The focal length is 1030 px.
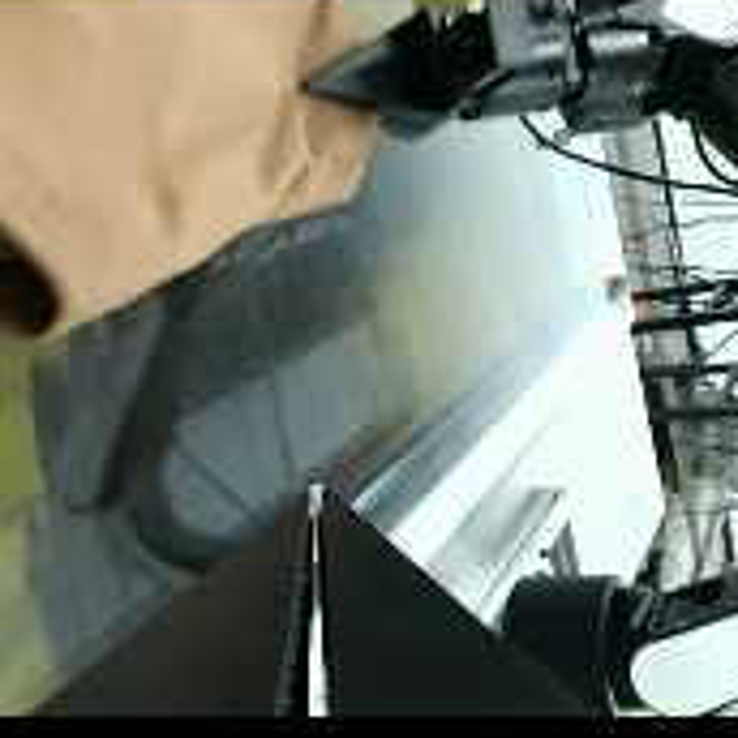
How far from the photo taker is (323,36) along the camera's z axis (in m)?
0.572

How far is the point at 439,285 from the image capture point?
2.491 feet

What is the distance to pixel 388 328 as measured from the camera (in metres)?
0.681

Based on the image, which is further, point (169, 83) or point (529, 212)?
point (529, 212)

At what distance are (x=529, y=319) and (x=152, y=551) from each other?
55.2 centimetres

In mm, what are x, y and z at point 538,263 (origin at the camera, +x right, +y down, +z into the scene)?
(155, -97, 958)

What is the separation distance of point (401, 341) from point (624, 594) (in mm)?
229

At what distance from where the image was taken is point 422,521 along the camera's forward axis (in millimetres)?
667

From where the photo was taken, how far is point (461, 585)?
2.346ft

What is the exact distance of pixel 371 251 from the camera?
0.668 metres

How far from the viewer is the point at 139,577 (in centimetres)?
44.3

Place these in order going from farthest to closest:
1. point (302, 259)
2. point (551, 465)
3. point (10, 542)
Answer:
1. point (551, 465)
2. point (302, 259)
3. point (10, 542)

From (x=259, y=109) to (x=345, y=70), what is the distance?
0.063 m

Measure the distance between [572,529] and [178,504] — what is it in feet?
1.639

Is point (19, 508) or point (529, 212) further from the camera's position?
point (529, 212)

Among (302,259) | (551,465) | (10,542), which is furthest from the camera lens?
(551,465)

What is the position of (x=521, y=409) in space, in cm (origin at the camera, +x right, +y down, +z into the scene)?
(12.3, 3.3, 84.1)

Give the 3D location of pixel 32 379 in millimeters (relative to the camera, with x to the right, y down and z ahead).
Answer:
(-132, 4, 399)

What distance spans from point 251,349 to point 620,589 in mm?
332

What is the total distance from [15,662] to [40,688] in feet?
0.057

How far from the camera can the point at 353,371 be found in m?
0.634

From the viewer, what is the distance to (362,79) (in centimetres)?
55.4

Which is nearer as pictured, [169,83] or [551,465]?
[169,83]
